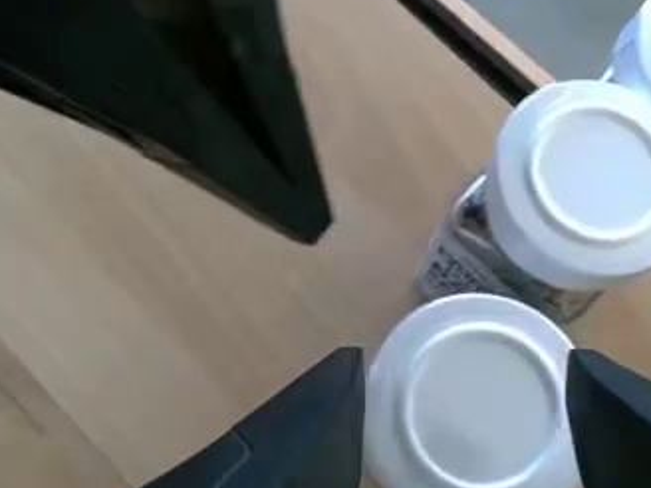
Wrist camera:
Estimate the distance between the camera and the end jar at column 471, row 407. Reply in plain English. That's 117 millimeters.
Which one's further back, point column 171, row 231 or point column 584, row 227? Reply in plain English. I think point column 171, row 231.
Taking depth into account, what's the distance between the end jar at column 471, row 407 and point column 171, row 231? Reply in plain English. approx 151 millimeters
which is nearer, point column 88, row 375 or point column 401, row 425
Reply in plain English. It looks like point column 401, row 425 is nearer.
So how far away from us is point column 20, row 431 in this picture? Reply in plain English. Approximately 264 millimeters.
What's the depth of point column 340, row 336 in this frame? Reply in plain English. Roughly 226 millimeters.
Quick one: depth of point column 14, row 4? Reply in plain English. Estimated at 94 millimeters.
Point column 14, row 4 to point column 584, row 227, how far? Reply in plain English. Best guess: 104 millimeters.
